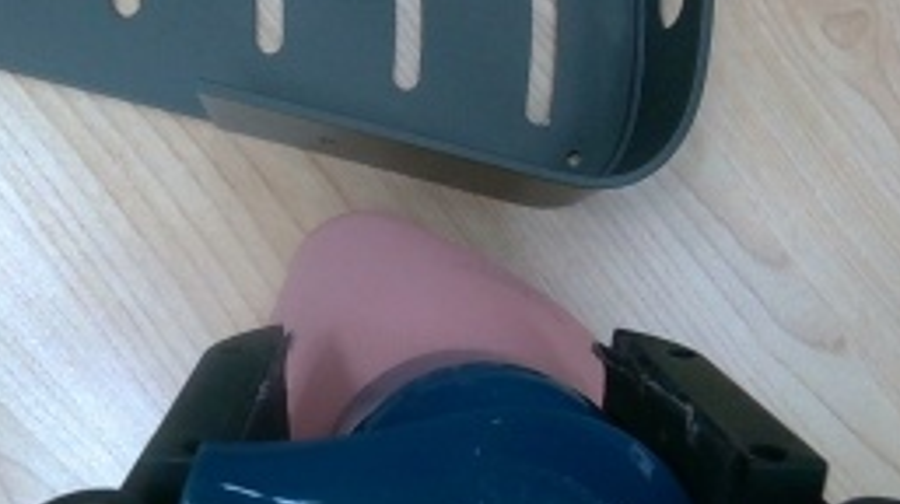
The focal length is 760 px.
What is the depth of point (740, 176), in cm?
23.4
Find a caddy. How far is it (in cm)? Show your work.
Position in the image: (330, 43)
Endpoints: (8, 71), (705, 71)
Size in pixels = 705 - 8 = 697 px
Real size ≈ 18.7 cm
Distance = focal length · real size / size in pixels = 760 · 18.7 / 697 = 20.4 cm
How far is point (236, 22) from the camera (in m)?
0.218
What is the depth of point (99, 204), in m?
0.219
